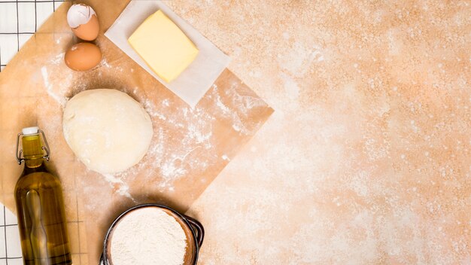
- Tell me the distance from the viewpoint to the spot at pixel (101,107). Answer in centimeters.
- The depth is 90.4 cm.
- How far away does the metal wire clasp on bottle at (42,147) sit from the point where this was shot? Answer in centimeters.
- The camera is 92.4 cm from the metal wire clasp on bottle at (42,147).
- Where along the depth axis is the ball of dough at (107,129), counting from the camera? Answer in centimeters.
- I'd estimate 90.3 cm.
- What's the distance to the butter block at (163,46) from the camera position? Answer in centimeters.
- I'd estimate 93.3 cm.
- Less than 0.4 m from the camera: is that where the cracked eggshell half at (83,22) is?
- No.
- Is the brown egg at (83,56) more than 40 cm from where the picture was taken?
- Yes.
